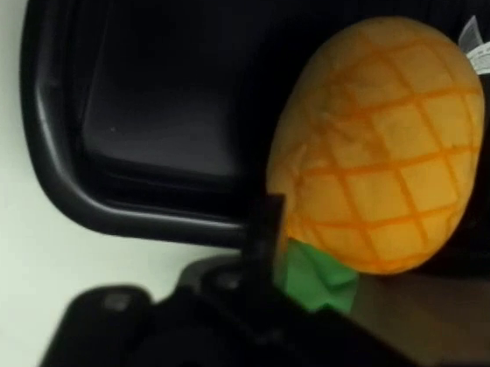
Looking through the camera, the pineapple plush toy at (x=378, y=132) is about 22 cm away.
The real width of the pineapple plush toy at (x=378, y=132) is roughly 8 cm.
